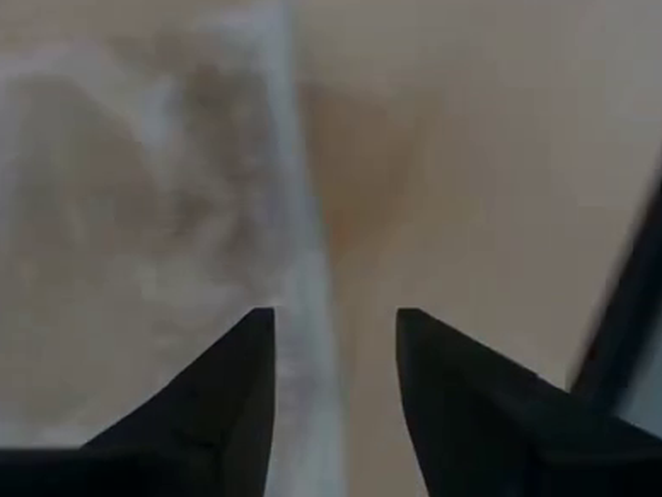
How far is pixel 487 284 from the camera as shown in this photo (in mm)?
149

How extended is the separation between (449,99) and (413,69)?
11 millimetres

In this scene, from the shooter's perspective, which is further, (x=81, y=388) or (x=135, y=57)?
(x=81, y=388)

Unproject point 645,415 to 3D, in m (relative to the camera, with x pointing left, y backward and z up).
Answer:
(-0.097, -0.180, -0.052)

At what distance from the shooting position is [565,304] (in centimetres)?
15.8

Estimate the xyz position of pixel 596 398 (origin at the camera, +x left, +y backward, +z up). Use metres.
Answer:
(-0.079, -0.173, -0.045)

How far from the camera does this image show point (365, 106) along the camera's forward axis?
4.87 inches

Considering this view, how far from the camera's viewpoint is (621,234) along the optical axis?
154 millimetres

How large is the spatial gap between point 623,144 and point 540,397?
9.8cm

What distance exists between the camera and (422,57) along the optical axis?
0.404 ft

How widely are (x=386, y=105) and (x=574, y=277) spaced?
73 mm

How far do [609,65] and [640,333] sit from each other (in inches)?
3.10

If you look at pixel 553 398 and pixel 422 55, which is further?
pixel 422 55

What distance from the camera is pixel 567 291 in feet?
0.513

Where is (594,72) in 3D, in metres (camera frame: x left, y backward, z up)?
(-0.062, -0.135, 0.042)

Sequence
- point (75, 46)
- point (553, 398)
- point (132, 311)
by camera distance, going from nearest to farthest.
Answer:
1. point (553, 398)
2. point (75, 46)
3. point (132, 311)

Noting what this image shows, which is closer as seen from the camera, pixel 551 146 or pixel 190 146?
pixel 190 146

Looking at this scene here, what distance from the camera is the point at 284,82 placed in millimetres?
117

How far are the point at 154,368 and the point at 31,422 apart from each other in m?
0.033

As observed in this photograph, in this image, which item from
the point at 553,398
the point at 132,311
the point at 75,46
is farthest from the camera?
the point at 132,311

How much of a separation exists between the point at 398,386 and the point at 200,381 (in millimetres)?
92

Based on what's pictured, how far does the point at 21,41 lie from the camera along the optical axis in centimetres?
10.1

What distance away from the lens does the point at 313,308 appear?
5.40 inches
